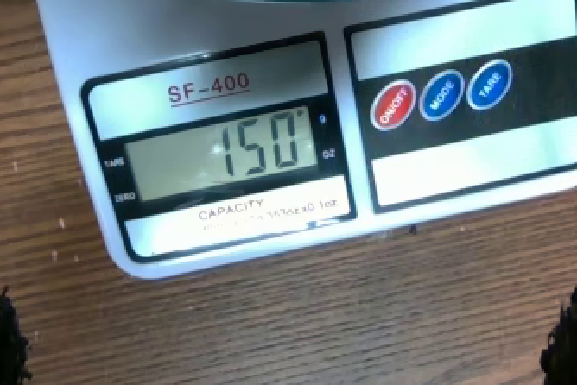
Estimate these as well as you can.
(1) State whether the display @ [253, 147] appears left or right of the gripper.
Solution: left
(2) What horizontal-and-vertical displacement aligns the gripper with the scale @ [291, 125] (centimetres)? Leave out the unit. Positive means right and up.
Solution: (-0.2, 0.4)
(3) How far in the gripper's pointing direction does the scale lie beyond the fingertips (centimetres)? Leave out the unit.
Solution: 7.4
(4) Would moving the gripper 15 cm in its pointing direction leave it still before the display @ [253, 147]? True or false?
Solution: false
